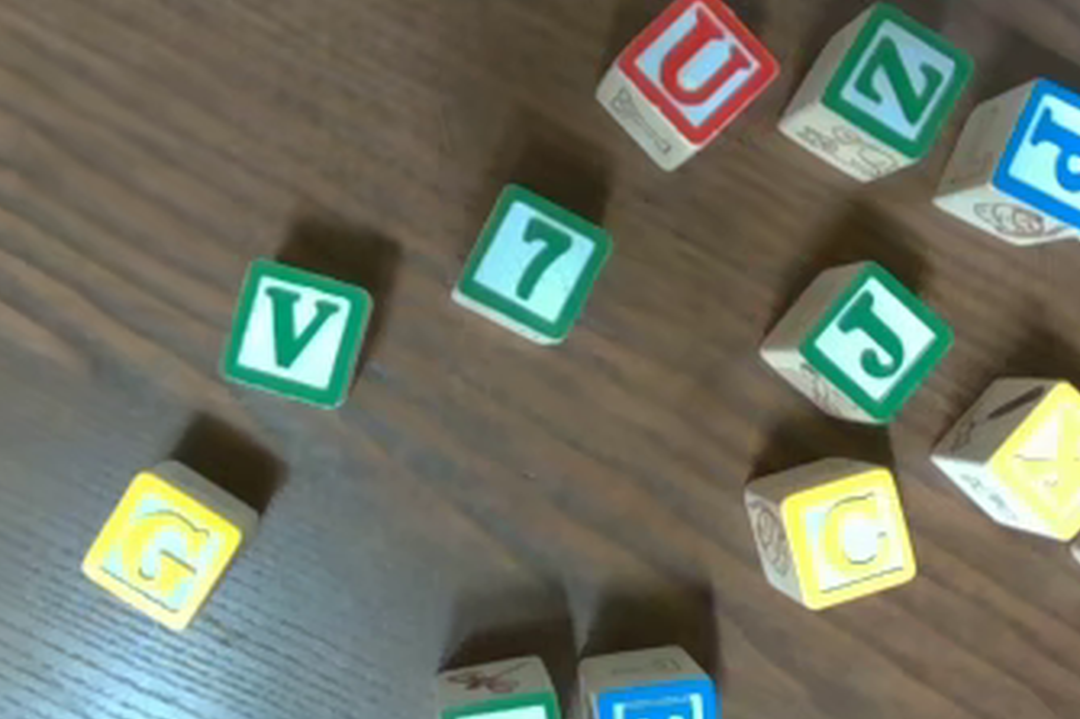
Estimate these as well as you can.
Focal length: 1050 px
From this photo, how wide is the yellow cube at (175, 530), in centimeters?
3.0

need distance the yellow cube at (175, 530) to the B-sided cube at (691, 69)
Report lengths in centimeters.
16.9

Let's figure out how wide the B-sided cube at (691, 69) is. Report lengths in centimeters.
3.6

